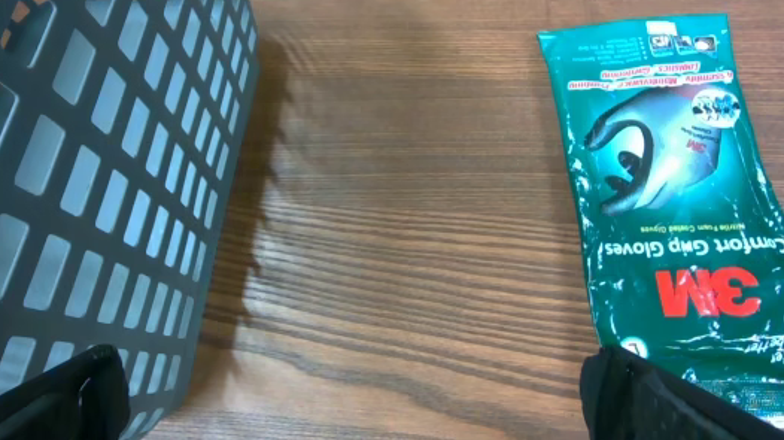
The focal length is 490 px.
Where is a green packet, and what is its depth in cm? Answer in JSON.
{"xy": [707, 300], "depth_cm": 30.1}
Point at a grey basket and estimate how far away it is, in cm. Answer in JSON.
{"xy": [70, 63], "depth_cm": 17.7}
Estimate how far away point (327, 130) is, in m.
0.402
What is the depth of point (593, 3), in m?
0.411
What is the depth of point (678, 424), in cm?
7.1
